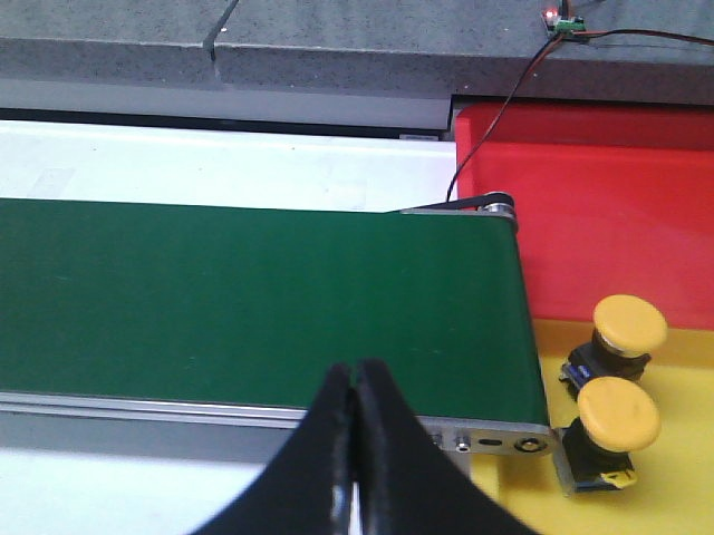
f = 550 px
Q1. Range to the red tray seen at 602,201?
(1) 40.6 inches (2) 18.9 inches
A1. (2)

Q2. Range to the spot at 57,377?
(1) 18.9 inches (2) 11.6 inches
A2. (2)

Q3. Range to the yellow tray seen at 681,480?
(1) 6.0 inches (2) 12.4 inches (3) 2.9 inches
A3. (2)

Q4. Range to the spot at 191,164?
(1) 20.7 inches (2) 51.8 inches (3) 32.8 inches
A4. (1)

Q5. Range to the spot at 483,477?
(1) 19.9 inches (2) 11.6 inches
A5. (2)

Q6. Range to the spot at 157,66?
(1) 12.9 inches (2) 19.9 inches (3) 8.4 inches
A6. (2)

